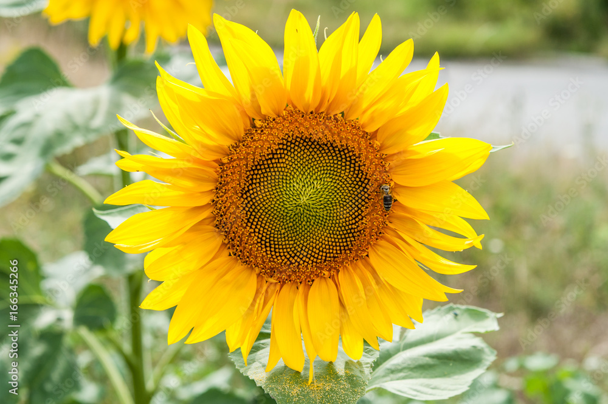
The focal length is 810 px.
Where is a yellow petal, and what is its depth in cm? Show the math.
Location: (157, 195)
Opposite edges: (110, 195), (212, 198)
Apparent size = sqrt((212 - 110)^2 + (198 - 195)^2) = 102 px
Real size: about 4.7 cm
Depth = focal length * real size / apparent size = 810 * 4.7 / 102 = 37.3 cm
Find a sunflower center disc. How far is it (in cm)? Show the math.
Location: (301, 195)
Opposite edges: (231, 252), (369, 139)
Apparent size = sqrt((369 - 231)^2 + (252 - 139)^2) = 178 px
Real size: about 8.8 cm
Depth = focal length * real size / apparent size = 810 * 8.8 / 178 = 40.0 cm
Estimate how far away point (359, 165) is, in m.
0.398
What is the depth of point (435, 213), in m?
0.387
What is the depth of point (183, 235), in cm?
38.9
